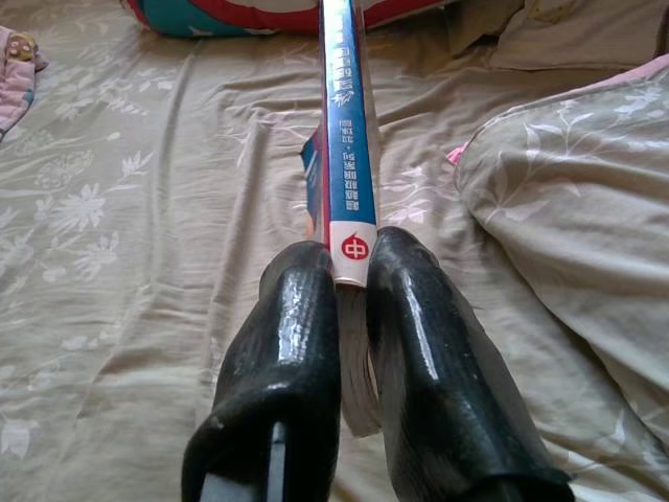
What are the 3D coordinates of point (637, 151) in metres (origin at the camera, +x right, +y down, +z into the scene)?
(0.252, -0.078, 0.337)

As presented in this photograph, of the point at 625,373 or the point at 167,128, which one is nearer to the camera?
the point at 625,373

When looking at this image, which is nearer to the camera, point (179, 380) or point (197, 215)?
point (179, 380)

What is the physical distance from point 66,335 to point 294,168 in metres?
0.32

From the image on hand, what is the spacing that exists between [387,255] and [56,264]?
55.1 centimetres

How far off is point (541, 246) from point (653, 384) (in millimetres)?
124

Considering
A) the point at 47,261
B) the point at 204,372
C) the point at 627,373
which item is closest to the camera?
the point at 627,373

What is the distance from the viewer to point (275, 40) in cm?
77.7

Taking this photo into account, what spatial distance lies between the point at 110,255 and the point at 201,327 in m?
0.18

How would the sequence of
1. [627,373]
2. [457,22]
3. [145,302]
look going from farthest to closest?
[457,22], [145,302], [627,373]

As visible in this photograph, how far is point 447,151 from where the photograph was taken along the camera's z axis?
527mm

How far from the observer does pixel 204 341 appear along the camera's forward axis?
0.40 metres

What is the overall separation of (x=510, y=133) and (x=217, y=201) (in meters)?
0.35

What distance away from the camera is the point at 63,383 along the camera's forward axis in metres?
0.40

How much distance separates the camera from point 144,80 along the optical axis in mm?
772

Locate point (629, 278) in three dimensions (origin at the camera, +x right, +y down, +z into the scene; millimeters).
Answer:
(213, 23, 291)

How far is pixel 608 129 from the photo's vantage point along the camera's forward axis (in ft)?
1.18

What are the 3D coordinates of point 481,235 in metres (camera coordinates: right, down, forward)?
(0.159, -0.012, 0.436)

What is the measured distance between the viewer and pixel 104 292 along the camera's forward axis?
46.7 centimetres

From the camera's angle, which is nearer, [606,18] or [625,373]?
[625,373]

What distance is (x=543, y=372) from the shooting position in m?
0.34

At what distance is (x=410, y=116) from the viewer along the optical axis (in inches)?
22.98

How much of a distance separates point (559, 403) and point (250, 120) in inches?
21.11
